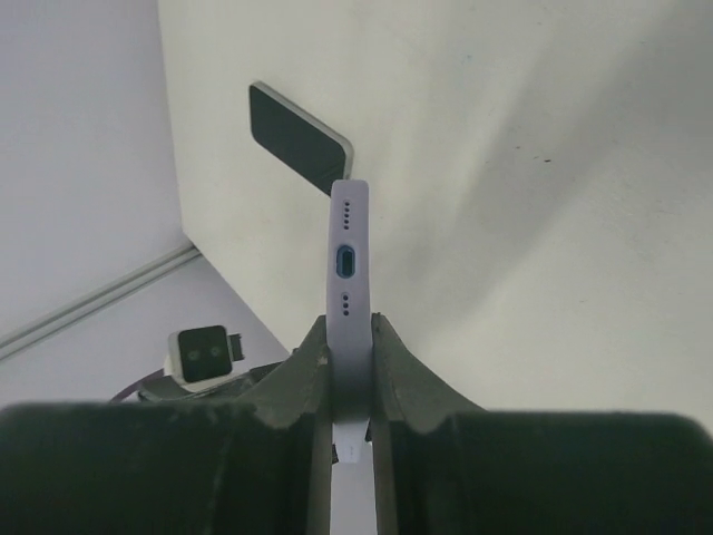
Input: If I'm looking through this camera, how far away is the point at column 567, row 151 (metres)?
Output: approx. 0.269 m
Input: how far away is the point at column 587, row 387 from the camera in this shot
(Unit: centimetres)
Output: approx. 34.9 cm
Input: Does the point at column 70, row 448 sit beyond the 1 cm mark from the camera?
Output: yes
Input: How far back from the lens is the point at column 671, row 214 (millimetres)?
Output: approx. 247 mm
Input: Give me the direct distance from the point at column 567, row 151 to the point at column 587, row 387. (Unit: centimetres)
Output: approx. 19.5 cm
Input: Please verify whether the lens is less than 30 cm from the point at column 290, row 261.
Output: no
